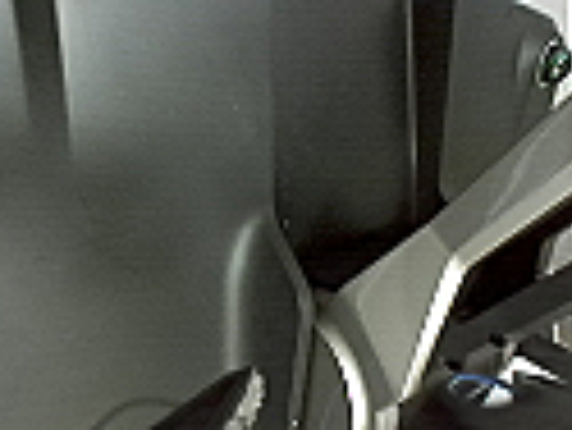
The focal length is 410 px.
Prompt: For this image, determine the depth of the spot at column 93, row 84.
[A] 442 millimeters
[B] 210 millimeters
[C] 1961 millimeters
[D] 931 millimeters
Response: [B] 210 millimeters

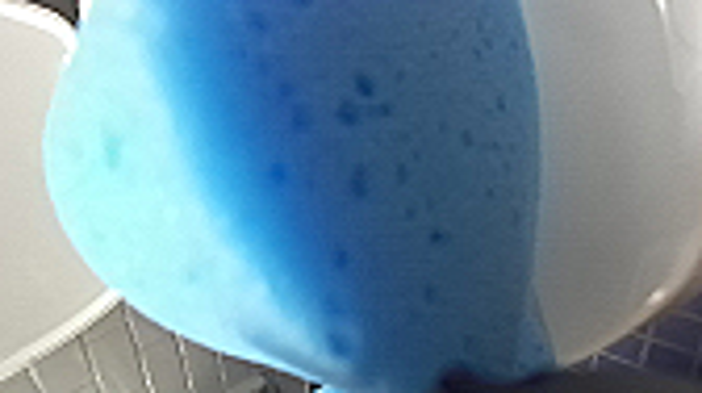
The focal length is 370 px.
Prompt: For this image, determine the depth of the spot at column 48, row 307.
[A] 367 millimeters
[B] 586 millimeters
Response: [A] 367 millimeters

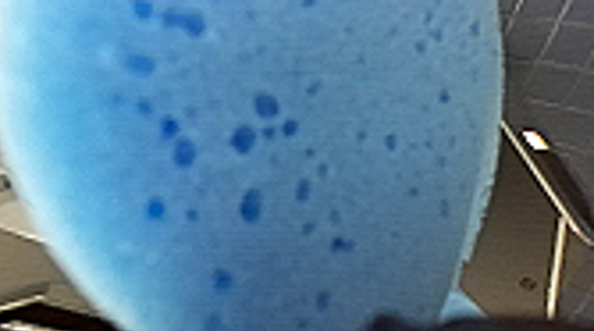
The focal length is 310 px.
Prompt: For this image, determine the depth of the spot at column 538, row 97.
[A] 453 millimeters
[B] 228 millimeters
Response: [A] 453 millimeters

